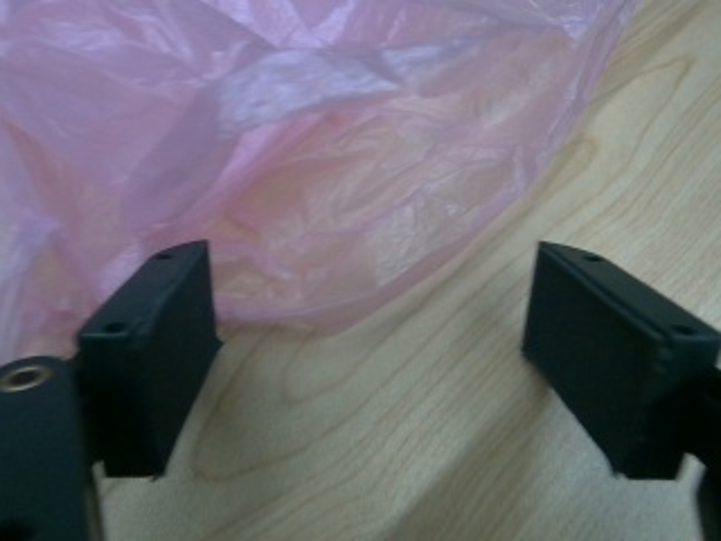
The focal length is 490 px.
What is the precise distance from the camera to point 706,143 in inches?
5.44

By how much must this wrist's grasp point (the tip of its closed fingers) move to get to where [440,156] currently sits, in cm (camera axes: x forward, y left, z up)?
(1.7, -1.8, 3.8)

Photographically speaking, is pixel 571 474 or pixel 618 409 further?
pixel 571 474

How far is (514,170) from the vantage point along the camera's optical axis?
0.130 metres

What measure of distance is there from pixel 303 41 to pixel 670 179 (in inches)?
4.24

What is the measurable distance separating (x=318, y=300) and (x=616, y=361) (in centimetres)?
6.1

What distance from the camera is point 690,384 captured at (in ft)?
0.209

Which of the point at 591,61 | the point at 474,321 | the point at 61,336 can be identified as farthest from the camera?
the point at 591,61

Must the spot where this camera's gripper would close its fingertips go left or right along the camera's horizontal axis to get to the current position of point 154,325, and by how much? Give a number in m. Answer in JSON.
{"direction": "left", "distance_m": 0.031}

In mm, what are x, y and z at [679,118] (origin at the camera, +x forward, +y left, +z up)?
(142, -89, 43)

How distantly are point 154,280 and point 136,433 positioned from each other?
24mm

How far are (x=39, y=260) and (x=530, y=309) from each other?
9.5 centimetres

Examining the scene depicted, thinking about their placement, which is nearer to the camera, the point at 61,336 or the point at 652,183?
the point at 61,336

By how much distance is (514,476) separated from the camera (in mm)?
96

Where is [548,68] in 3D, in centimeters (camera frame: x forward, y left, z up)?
(14.9, -5.6, 6.0)

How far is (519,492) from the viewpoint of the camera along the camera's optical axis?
95 millimetres

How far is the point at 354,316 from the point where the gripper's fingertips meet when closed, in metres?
0.007

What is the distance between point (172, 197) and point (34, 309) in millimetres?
34

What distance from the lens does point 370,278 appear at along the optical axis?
0.113m

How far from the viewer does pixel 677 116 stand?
5.60 inches

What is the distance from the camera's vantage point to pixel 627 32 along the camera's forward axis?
15.8cm

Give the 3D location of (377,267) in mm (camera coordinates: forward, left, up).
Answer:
(115, -4, 1)

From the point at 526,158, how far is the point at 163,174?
9.2 centimetres

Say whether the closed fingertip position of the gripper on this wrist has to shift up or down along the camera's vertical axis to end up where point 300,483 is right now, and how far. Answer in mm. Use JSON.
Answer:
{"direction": "down", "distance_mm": 33}

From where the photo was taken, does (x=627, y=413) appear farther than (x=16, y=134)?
No

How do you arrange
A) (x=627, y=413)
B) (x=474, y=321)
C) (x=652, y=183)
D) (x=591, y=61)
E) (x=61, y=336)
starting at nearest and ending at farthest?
(x=627, y=413) → (x=61, y=336) → (x=474, y=321) → (x=652, y=183) → (x=591, y=61)

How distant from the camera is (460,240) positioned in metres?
0.120
